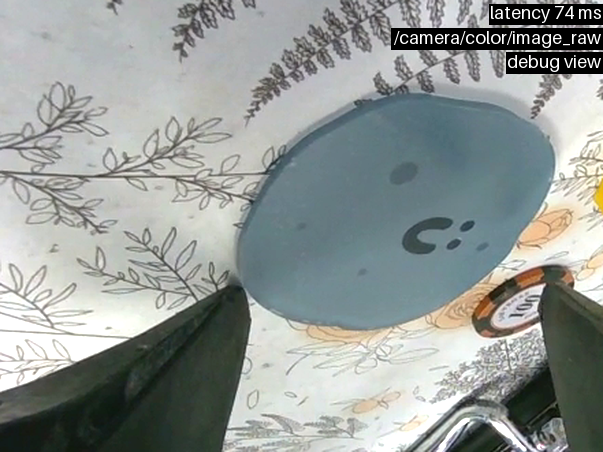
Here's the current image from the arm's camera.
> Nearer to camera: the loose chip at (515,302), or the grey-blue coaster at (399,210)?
The nearer one is the grey-blue coaster.
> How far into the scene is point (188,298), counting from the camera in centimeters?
Somewhere near 15.0 cm.
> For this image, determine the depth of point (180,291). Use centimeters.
About 14.8 cm.
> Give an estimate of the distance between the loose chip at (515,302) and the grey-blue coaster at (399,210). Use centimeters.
roughly 8.1 cm
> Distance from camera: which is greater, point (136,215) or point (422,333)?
Point (422,333) is the more distant one.
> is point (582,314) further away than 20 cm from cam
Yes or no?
No.
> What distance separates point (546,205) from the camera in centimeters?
Somewhere near 16.4 cm.
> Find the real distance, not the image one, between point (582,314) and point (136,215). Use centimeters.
The distance is about 9.2 cm.
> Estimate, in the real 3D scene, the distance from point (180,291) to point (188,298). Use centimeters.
Looks like 0.3 cm.
